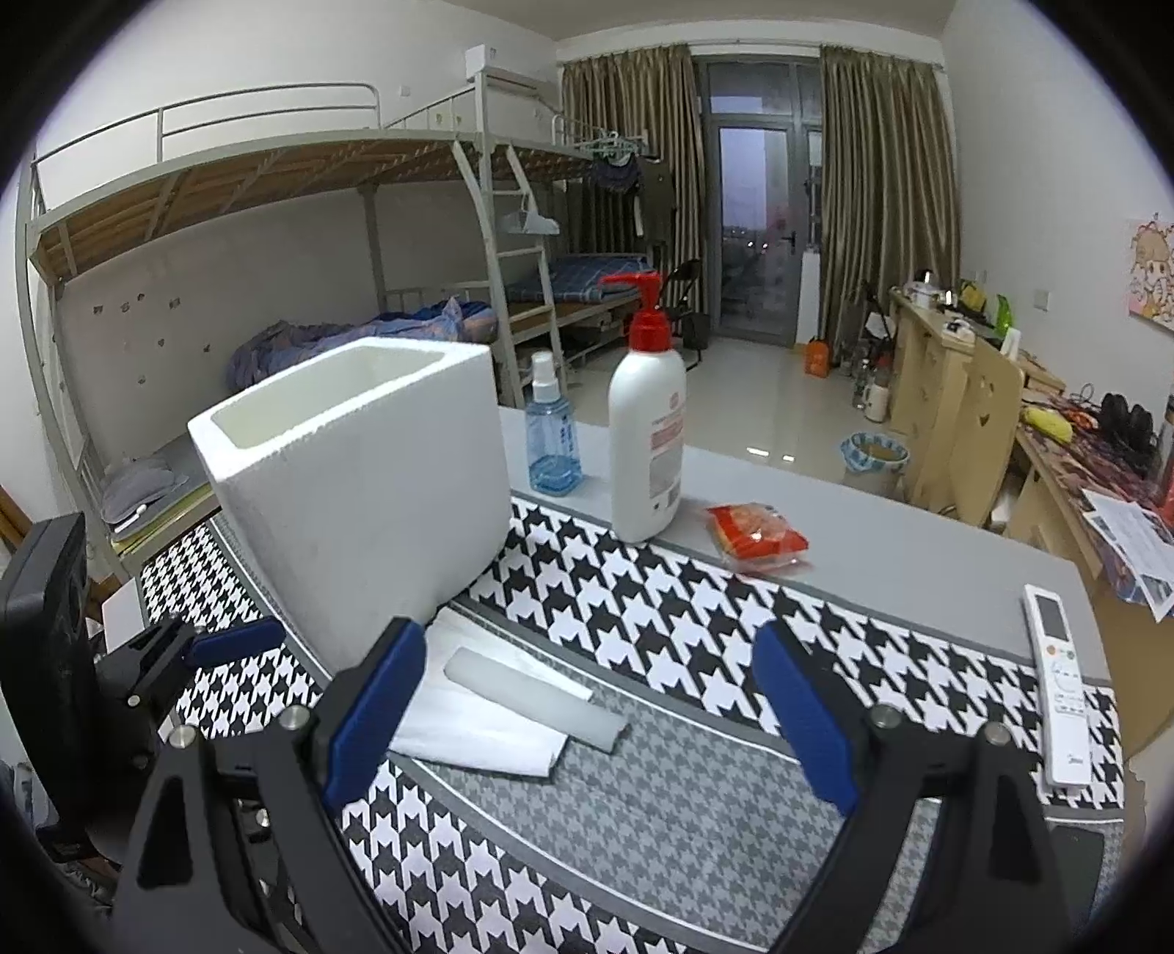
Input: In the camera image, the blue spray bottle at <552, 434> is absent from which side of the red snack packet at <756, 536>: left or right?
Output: right
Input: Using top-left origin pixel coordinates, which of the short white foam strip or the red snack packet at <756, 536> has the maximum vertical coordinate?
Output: the short white foam strip
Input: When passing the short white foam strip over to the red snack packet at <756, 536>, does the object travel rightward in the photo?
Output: yes
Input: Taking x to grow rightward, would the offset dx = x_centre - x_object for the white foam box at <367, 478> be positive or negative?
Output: positive
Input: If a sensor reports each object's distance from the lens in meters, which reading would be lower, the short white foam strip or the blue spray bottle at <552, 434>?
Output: the short white foam strip
